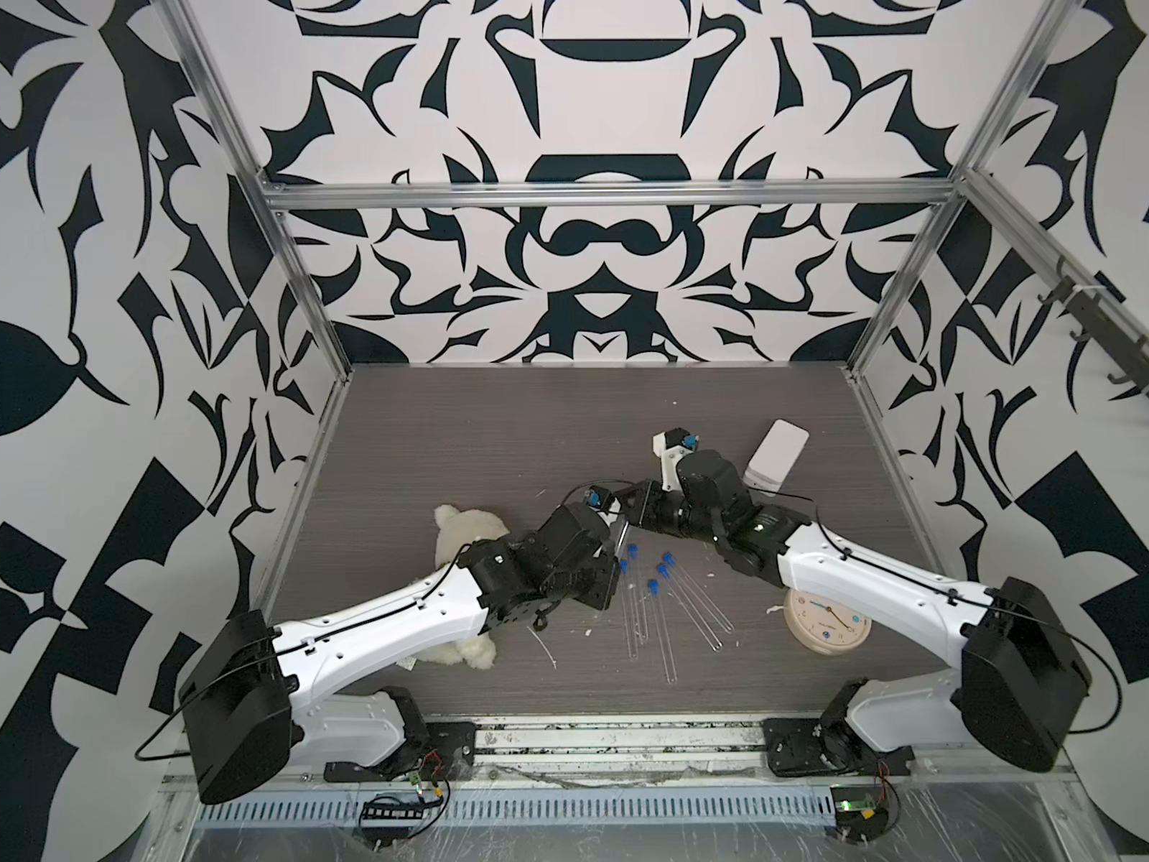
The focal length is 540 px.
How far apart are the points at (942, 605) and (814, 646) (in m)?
0.412
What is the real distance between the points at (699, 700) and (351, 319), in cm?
97.8
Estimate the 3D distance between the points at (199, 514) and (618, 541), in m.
0.629
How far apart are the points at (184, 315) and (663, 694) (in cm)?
89.0
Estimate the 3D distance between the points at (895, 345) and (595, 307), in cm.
63.9
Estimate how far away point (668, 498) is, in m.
0.724
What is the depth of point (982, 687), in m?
0.431
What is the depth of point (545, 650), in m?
0.845
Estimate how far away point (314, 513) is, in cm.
102.3
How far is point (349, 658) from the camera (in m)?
0.444
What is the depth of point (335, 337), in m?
1.193
